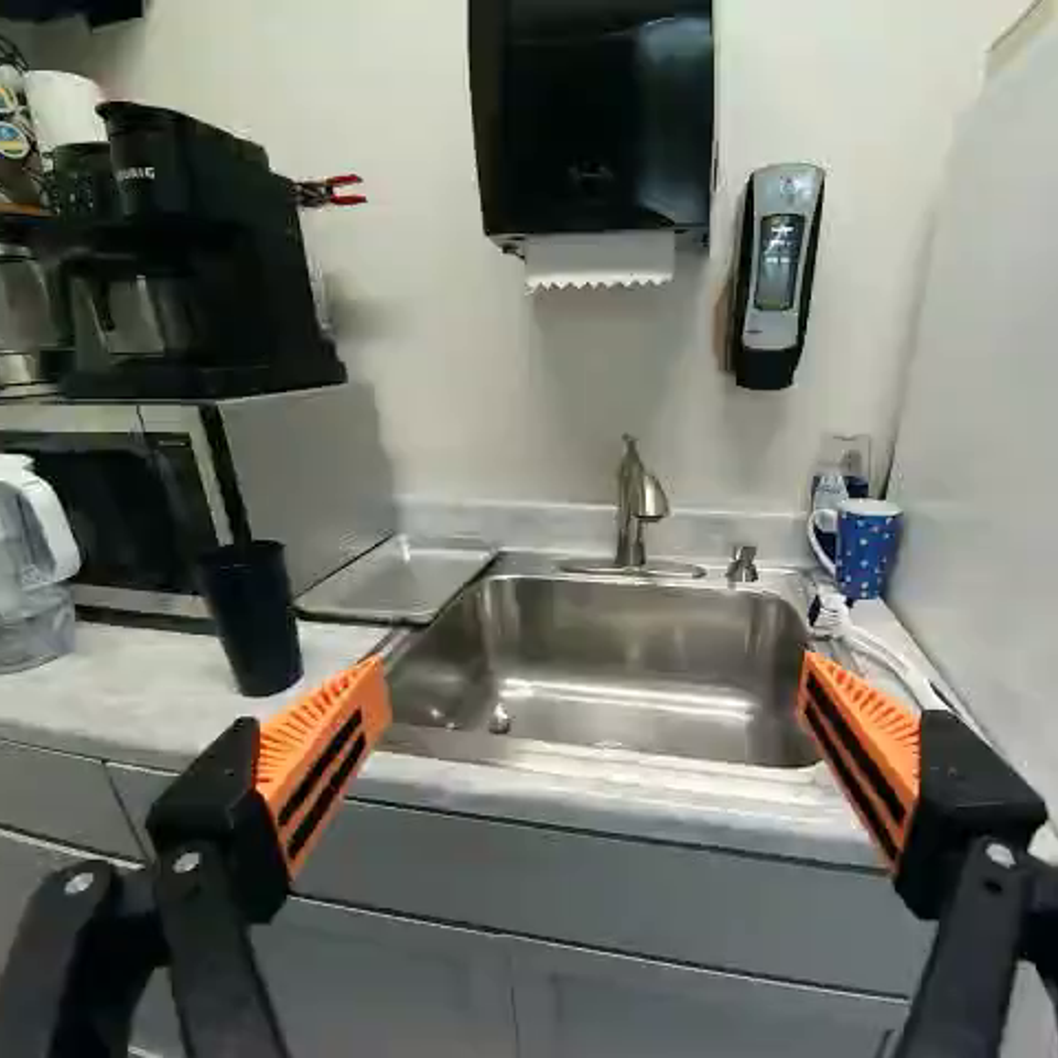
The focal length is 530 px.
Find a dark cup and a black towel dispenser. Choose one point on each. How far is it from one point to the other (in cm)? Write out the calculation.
Dark cup: pixel (252, 620), depth ≈ 58.3 cm
Black towel dispenser: pixel (589, 111), depth ≈ 61.7 cm
Gap across the image ≈ 70.6 cm
Depth gap = 61.7 - 58.3 = 3.4 cm
Total distance = √(gap across the image² + depth gap²) = √(70.6² + 3.4²) = 70.7 cm
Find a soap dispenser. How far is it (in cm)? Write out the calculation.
Position in the image: (774, 276)
Edge pixels: (735, 270), (811, 280)
Size in the image = √((811 - 735)² + (280 - 270)²) = 77 px
Physical size ≈ 10.9 cm
Depth = focal length · physical size / size in the image = 530 · 10.9 / 77 = 75.0 cm
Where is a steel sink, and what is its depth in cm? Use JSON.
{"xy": [624, 662], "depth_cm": 93.4}
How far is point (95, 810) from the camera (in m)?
0.600
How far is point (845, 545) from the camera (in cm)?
80.5
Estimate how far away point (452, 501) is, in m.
1.056
